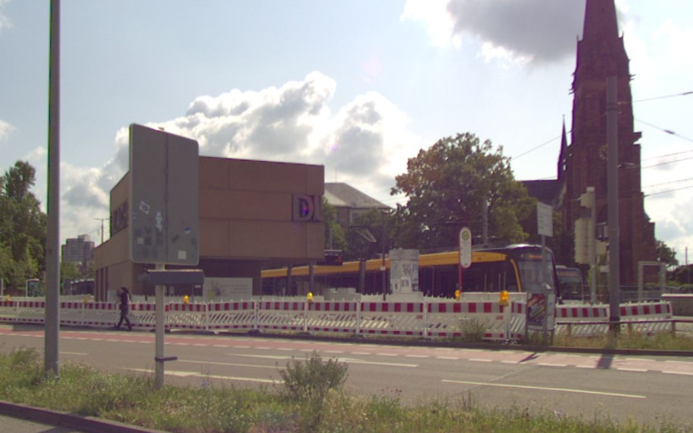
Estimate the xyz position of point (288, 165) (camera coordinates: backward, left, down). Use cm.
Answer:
(-3372, 292, -245)

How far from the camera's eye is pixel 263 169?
33.1m

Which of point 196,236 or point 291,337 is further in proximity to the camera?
point 291,337

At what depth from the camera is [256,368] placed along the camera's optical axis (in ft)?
42.6

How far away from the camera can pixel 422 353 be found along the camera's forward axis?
1557cm

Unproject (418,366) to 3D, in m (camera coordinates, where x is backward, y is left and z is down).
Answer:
(-13.22, -1.37, 2.81)

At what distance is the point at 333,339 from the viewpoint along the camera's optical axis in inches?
772

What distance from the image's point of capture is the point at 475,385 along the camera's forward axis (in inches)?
416

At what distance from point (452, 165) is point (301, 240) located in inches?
1961

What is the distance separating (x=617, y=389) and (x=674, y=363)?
173 inches

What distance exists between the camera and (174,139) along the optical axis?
330 inches

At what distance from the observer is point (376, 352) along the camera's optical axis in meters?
15.9

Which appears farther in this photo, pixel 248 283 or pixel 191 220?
pixel 248 283

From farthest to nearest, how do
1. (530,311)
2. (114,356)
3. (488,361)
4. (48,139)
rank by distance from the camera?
(530,311)
(114,356)
(488,361)
(48,139)

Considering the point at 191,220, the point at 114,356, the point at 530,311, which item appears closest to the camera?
the point at 191,220

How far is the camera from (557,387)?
34.3ft

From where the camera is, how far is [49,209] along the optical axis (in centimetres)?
929

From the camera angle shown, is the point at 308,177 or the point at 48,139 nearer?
the point at 48,139

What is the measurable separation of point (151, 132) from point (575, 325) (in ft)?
46.0

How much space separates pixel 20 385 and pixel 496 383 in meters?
7.16

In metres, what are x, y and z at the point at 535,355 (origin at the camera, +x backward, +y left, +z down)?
(-15.14, -4.06, 2.95)

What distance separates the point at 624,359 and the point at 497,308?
367 cm

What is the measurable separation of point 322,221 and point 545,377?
2315 centimetres
